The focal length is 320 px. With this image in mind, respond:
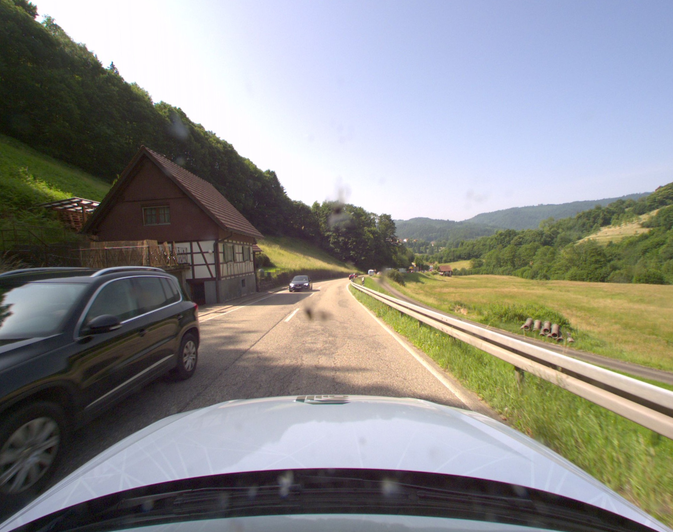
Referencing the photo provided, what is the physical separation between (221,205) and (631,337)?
165 ft

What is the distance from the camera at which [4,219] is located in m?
14.1

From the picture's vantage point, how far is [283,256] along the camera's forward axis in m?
61.4

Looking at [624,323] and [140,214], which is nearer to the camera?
[140,214]

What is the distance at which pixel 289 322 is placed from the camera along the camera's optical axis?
10116 mm

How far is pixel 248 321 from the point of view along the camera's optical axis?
10397 millimetres

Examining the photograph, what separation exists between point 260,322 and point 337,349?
4.53 m

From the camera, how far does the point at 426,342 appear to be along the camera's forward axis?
21.4ft

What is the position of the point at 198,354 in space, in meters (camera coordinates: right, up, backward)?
(-2.26, -1.42, -5.04)

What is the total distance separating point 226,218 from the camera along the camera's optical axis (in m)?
18.1

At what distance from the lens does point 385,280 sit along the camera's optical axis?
78.6 m

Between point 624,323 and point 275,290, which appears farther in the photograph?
point 624,323

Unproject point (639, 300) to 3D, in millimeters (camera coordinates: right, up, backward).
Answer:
(67427, -7792, -76132)

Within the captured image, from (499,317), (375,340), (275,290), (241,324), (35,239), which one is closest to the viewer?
(375,340)

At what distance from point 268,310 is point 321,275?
54790 millimetres

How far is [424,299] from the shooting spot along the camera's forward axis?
5865 centimetres

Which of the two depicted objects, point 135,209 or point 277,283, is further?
point 277,283

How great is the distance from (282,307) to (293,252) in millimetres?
65046

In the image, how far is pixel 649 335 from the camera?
44168mm

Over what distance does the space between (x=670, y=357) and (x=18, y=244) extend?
5302 centimetres

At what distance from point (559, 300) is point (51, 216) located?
88.1 m

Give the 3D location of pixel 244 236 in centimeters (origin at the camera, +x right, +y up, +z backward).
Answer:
(-657, 201, -2236)

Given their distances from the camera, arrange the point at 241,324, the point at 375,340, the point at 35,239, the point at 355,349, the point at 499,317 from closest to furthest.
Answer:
the point at 355,349 → the point at 375,340 → the point at 241,324 → the point at 35,239 → the point at 499,317
